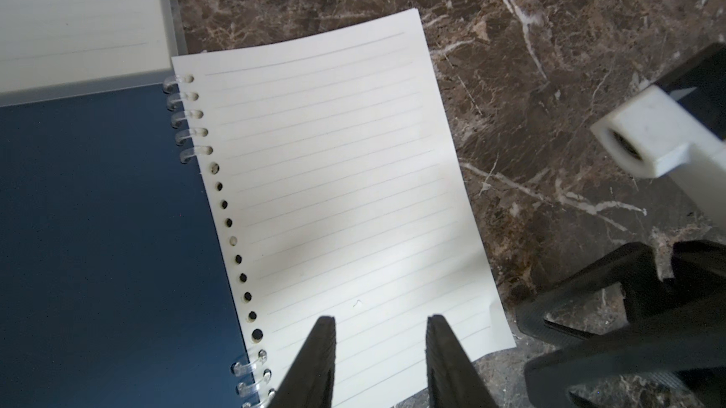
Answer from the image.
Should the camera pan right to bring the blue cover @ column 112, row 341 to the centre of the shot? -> no
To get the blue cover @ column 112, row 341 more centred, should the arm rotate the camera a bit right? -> no
